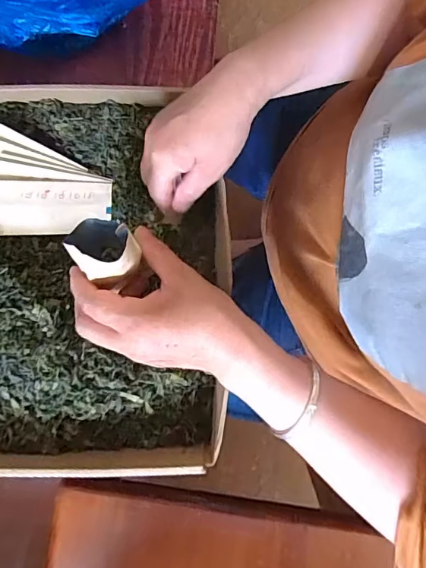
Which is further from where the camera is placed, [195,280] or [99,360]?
[99,360]

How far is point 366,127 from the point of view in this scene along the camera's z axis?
29.0 cm

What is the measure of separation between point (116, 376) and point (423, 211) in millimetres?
274

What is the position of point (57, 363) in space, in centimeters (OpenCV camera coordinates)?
(-13.1, 5.7, 38.8)

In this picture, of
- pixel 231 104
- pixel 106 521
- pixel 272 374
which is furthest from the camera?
pixel 106 521

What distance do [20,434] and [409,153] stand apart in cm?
37.7

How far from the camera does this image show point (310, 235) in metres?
0.392

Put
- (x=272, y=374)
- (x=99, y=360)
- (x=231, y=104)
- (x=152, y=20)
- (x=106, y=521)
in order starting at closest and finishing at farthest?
(x=231, y=104) → (x=272, y=374) → (x=99, y=360) → (x=152, y=20) → (x=106, y=521)

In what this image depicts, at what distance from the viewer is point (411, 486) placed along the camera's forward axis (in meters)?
0.334

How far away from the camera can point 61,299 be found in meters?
0.408

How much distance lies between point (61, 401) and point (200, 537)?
0.325m

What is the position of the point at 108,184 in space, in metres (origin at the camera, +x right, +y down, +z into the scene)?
(-0.108, -0.110, 0.437)

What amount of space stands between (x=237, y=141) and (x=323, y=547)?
509mm

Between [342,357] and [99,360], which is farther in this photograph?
[342,357]

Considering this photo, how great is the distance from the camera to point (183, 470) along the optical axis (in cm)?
38.0

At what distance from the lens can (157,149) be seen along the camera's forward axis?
32.4 cm

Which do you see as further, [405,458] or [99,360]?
[99,360]

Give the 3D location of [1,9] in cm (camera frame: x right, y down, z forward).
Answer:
(-19.0, -24.8, 33.8)

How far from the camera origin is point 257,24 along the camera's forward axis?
3.280ft

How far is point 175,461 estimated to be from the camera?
0.387m

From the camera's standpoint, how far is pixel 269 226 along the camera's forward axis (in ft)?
1.586

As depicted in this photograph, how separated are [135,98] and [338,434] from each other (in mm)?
331

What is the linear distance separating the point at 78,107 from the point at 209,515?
19.87 inches
